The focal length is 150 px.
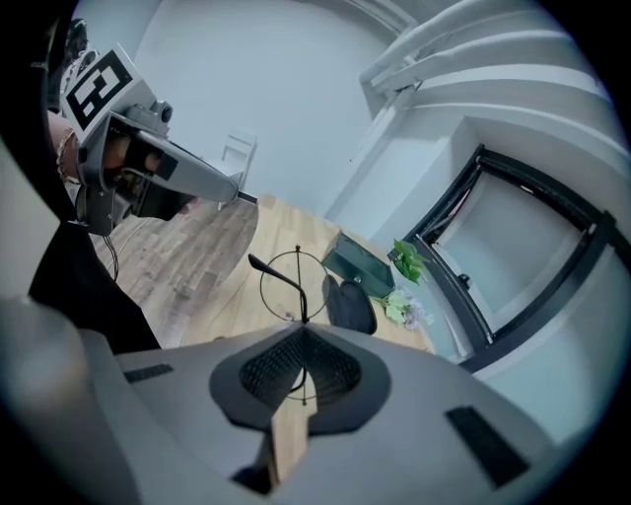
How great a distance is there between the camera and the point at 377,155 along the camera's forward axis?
129.1cm

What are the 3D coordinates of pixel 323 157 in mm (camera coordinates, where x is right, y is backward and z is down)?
(163, -1554, -1084)

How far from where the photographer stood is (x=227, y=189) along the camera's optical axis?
0.135 meters

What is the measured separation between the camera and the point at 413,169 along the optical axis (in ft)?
2.743

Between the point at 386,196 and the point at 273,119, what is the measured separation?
4.717ft

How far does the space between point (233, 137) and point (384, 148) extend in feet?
5.486

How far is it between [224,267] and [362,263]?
1.062 meters

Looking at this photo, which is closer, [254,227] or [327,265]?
[327,265]

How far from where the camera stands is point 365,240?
2.845ft

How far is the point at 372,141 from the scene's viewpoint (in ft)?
3.662

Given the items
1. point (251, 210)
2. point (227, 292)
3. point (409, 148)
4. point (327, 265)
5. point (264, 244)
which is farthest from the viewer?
point (251, 210)

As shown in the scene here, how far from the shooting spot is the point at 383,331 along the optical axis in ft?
1.246

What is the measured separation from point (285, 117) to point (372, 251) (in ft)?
5.378

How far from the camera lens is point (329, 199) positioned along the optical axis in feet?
5.109

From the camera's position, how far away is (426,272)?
859mm

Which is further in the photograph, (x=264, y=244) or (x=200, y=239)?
(x=200, y=239)

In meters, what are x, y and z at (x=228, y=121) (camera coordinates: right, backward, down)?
(-0.930, -1.255, -1.478)

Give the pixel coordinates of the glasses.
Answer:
(294, 279)
